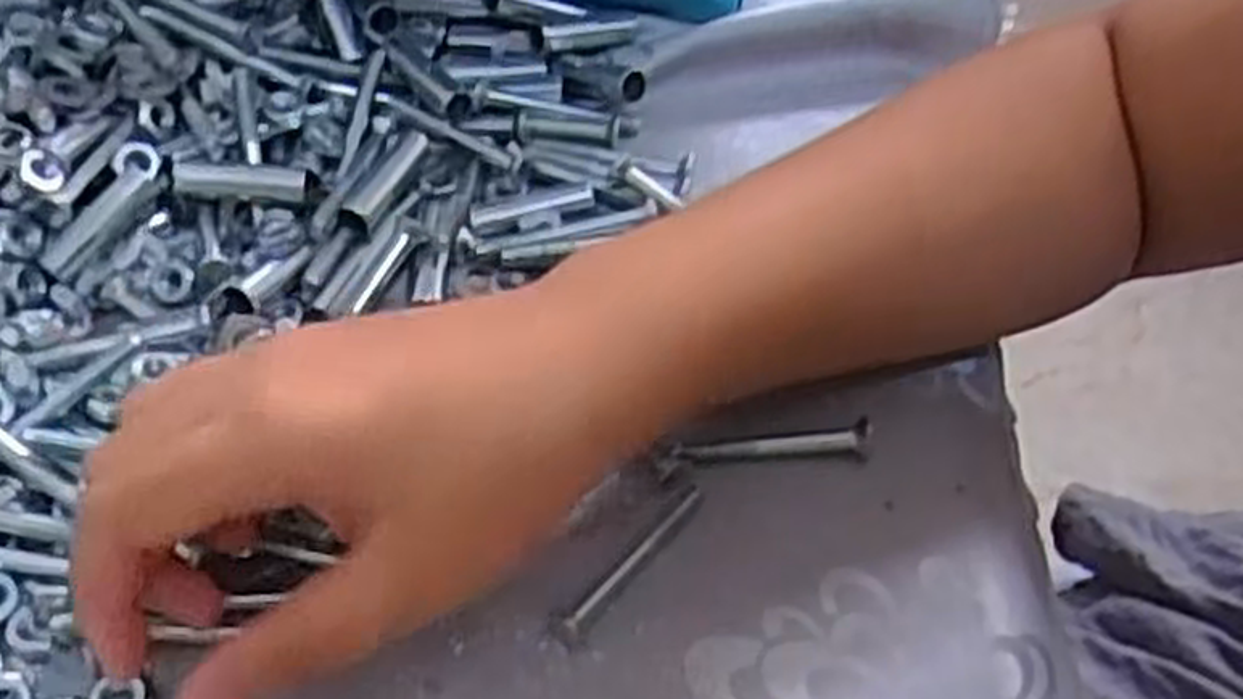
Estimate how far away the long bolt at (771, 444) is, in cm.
35.4
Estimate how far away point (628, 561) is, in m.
0.328
